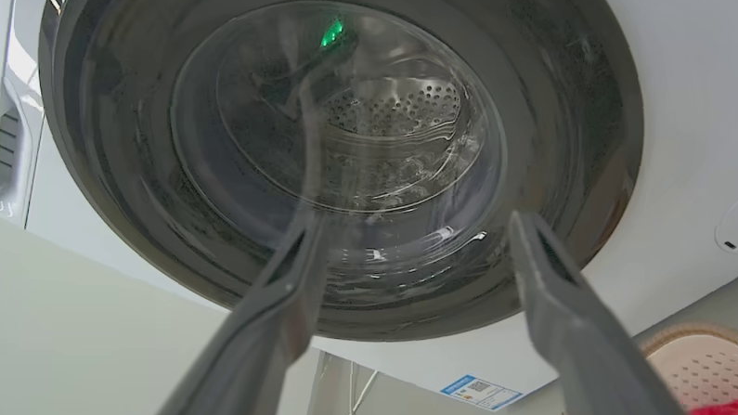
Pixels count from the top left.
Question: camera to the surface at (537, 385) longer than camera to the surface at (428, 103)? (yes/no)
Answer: Yes.

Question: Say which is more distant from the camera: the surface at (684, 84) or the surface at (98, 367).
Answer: The surface at (98, 367), it's more distant.

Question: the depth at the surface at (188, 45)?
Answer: About 14.3 inches.

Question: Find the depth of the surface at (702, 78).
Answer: Approximately 13.5 inches.

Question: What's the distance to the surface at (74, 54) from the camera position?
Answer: Approximately 14.0 inches.

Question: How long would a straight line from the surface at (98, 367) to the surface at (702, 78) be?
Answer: Close to 52.1 inches.

